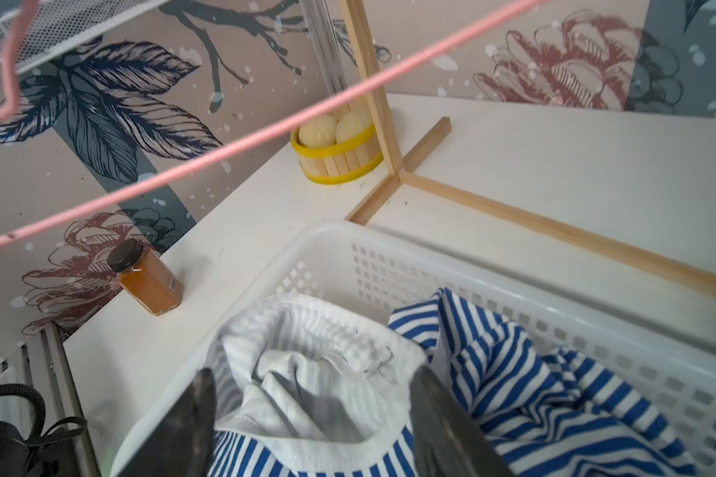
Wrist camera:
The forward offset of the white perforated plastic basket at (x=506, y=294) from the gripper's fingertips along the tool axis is 12.2 centimeters.
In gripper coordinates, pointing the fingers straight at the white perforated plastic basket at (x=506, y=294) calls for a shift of 13.6 centimeters right and 8.0 centimeters down.
